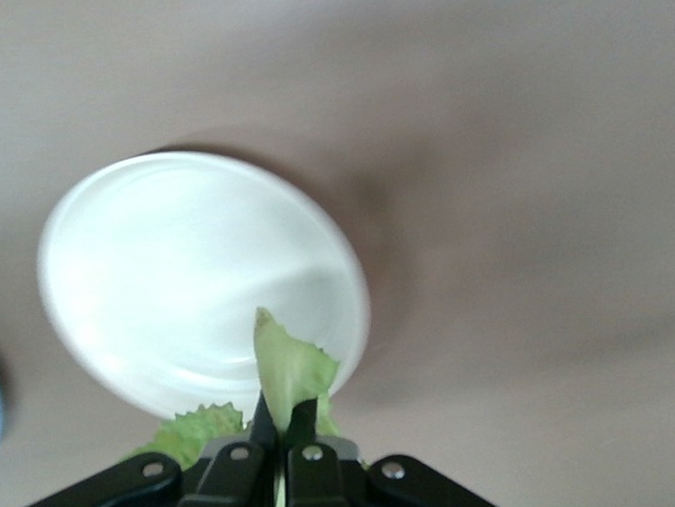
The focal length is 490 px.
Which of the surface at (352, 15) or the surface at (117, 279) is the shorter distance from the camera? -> surface at (352, 15)
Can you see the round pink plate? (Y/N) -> N.
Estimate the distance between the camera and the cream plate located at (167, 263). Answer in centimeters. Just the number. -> 30.8
